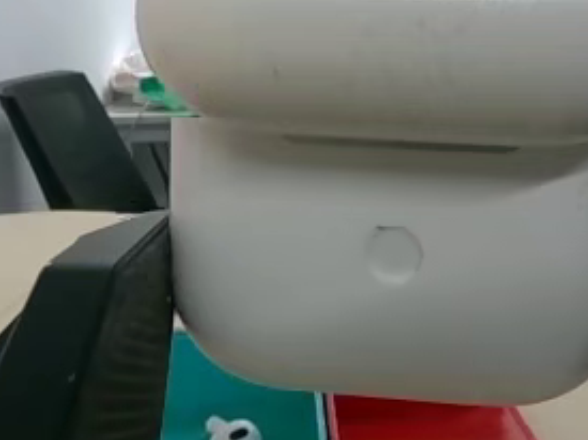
Query: Depth of the point at [548, 246] from the viewer? I need it in cm.
Result: 8.4 cm
Query: I'd like the distance from the camera to the point at [548, 323]. I need it in cm.
Result: 8.6 cm
Query: how far away is the point at [576, 210] from the camera in this shot
I need it in cm.
Result: 8.4 cm
Query: Give me the range from the camera to the point at [439, 336]. I need it in cm.
Result: 8.8 cm
Query: What is the true 3D distance from the point at [567, 355] to the point at [548, 323]? I need it in cm.
Result: 0.4 cm
Query: Do you think the point at [1, 376] or the point at [422, 280] is closer to the camera?
Result: the point at [1, 376]
